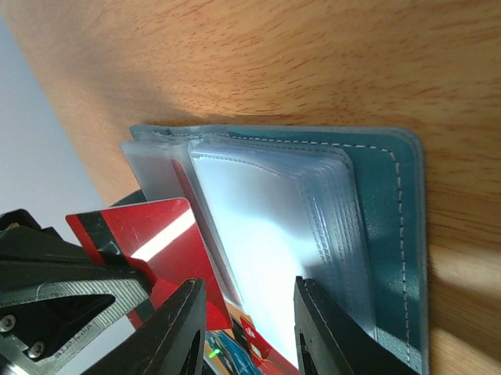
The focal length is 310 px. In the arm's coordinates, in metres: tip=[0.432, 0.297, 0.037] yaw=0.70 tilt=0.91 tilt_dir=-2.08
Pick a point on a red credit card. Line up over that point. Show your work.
Red credit card: at (157, 233)
Where the gripper would land: (278, 272)
Offset right in the picture ≈ -0.050 m
Offset up in the picture ≈ -0.011 m (measured in the arm's xy plane; from this camera angle, the point appears above the landing spot)
Picture right, in the arm's axes = (cos(yaw), sin(yaw)) = (cos(0.70), sin(0.70)) = (0.765, 0.644)
Picture up, in the arm's axes = (-sin(yaw), cos(yaw)) = (-0.644, 0.765)
Move = offset right * picture right + offset up * picture up = -0.050 * (0.765, 0.644) + (-0.011) * (-0.644, 0.765) = (-0.031, -0.041) m
Target = tip + move = (0.432, 0.297) + (-0.031, -0.041) = (0.401, 0.256) m
Distance to move = sqrt((-0.031)^2 + (-0.041)^2) = 0.051 m
Lined up to begin with (within 0.02 m)? 0.051 >= 0.02, so no
